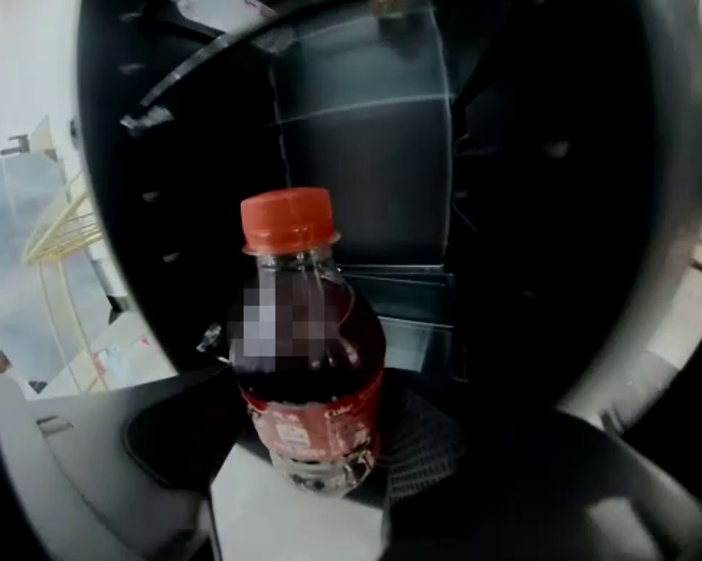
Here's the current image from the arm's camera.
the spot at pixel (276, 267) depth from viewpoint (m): 0.071
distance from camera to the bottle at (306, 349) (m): 0.067
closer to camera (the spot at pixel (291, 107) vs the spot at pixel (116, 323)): spot at pixel (291, 107)
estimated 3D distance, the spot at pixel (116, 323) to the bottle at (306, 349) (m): 1.181
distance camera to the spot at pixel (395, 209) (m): 0.334
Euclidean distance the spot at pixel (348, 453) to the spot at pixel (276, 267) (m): 0.082
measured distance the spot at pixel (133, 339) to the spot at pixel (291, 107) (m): 0.927
